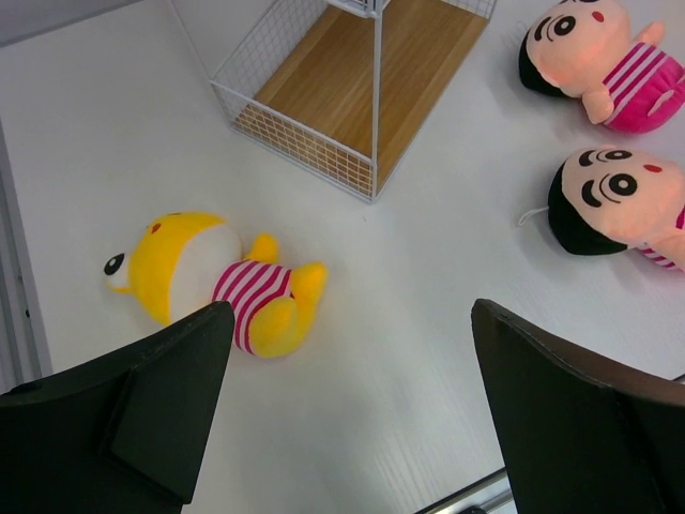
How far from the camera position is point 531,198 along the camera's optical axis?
1.496 feet

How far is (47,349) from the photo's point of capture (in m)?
0.422

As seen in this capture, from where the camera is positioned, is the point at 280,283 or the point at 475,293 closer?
the point at 280,283

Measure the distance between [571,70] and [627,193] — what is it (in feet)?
0.522

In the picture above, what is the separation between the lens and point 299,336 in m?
0.375

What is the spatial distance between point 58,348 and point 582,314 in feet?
1.732

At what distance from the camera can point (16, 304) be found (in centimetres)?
44.8

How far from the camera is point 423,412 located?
0.388 metres

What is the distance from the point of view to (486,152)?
1.561 ft

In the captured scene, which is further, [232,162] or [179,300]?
[232,162]

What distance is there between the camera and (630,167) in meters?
0.363

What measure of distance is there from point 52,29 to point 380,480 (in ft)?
2.264

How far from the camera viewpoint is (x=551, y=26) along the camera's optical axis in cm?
43.3

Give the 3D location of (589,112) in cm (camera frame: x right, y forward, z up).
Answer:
(26.3, 45.0, 15.7)

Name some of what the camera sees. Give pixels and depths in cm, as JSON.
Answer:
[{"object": "yellow toy", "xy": [209, 282], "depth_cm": 36.6}]

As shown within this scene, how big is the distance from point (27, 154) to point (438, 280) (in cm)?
50.3

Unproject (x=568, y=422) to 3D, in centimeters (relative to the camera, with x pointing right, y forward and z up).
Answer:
(4.4, 8.2, -3.3)
